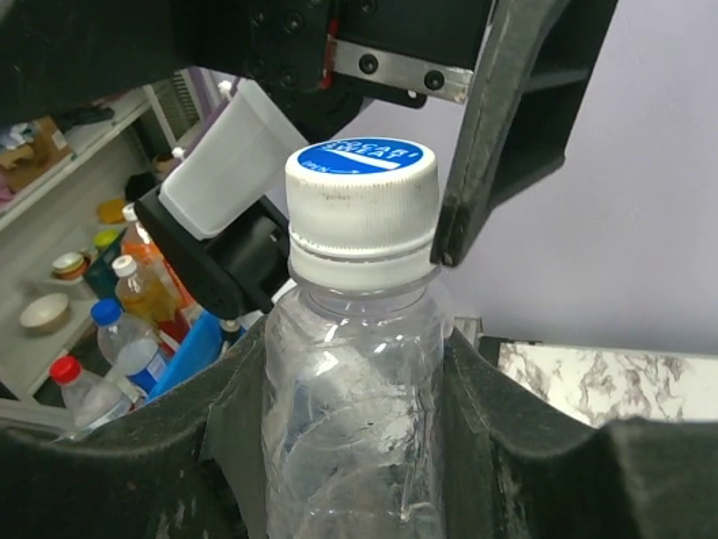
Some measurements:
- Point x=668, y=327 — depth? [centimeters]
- 70.7 centimetres
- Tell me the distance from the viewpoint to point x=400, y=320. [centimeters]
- 10.8 centimetres
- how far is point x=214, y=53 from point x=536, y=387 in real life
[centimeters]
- 65.6 centimetres
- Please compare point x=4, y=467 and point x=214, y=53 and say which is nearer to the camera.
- point x=4, y=467
